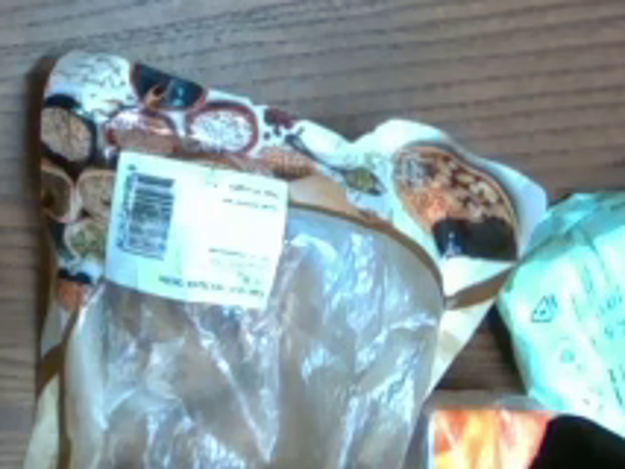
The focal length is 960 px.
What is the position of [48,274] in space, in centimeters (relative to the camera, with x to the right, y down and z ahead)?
(-8.5, 1.4, 30.6)

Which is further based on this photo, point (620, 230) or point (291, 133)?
point (620, 230)

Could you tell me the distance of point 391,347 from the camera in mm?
293

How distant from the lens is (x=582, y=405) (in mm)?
354

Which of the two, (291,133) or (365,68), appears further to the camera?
(365,68)

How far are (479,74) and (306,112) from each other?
62 mm

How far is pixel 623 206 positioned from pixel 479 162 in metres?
0.080

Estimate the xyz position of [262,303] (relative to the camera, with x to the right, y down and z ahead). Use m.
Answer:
(-0.015, 0.019, 0.282)

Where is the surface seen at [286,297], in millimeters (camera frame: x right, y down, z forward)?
(-8, 18, 283)

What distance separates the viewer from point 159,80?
27.1 centimetres

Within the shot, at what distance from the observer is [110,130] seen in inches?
10.48

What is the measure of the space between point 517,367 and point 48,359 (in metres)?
0.164

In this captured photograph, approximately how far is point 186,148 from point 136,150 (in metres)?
0.014

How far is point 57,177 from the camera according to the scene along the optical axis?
272 millimetres

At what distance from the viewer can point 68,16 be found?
29.5 cm

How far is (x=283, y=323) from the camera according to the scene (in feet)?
0.935

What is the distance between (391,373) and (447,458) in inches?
1.23

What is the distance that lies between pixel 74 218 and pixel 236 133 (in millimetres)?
53

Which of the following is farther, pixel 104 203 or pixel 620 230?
pixel 620 230

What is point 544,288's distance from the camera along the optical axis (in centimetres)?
34.1

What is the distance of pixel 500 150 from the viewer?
0.352 meters
